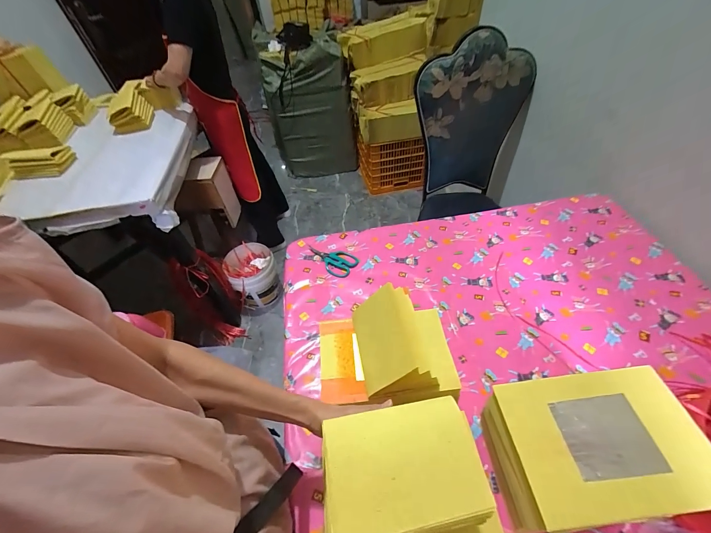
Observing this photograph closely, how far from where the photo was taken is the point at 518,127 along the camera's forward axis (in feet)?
4.333

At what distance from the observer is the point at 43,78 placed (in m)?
1.355

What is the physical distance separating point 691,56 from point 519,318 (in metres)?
1.241

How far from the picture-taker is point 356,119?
2.173 meters

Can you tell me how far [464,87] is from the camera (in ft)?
3.577

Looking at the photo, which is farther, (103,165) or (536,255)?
(103,165)

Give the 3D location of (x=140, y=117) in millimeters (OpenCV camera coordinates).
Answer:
(-893, -621, 1258)

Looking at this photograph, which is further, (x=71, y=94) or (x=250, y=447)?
(x=71, y=94)

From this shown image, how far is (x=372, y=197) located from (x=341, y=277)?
4.449 feet

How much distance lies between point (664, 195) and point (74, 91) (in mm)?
2818

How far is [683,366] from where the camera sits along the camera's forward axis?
0.596 meters

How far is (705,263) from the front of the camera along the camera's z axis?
1702 mm

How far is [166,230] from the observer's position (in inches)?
41.01

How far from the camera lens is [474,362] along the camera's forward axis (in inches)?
25.04

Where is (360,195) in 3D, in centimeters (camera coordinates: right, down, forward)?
(3.2, -49.2, 208.9)

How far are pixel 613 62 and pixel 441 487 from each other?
1509mm

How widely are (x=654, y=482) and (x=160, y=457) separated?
20.58 inches

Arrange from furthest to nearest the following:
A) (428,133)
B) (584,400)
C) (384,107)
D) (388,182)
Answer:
(388,182) > (384,107) > (428,133) > (584,400)

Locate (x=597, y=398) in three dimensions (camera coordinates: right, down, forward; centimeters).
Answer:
(33.2, 18.1, 41.5)

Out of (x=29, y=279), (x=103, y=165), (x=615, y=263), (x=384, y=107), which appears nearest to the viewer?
(x=29, y=279)

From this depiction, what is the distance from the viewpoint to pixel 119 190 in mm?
1371

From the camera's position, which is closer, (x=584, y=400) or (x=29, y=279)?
(x=29, y=279)

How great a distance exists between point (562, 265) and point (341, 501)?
740 mm
